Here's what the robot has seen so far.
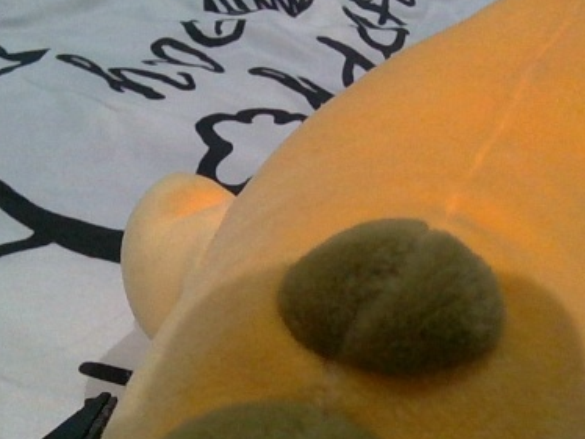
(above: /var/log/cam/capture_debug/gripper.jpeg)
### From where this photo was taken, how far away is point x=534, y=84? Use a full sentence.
In this image, the depth of point x=534, y=84 is roughly 106 mm.

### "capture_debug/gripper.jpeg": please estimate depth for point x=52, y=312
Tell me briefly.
The depth of point x=52, y=312 is 194 mm.

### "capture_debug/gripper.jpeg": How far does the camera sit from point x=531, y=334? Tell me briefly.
The camera sees point x=531, y=334 at a depth of 69 mm.

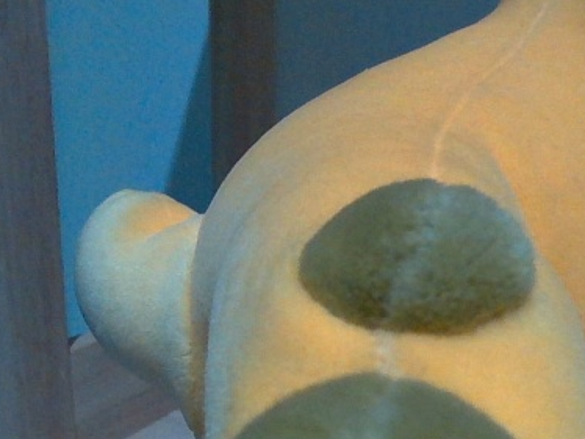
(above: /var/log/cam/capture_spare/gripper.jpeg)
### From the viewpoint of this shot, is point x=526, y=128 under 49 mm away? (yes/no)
no

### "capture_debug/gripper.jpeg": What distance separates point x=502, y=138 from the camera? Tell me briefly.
The z-distance from the camera to point x=502, y=138 is 95 mm.

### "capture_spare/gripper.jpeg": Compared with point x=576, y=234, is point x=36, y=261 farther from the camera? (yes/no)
yes

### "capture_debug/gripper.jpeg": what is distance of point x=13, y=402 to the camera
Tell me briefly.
The depth at point x=13, y=402 is 168 mm.

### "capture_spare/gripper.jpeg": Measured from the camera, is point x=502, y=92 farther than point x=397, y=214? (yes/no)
yes

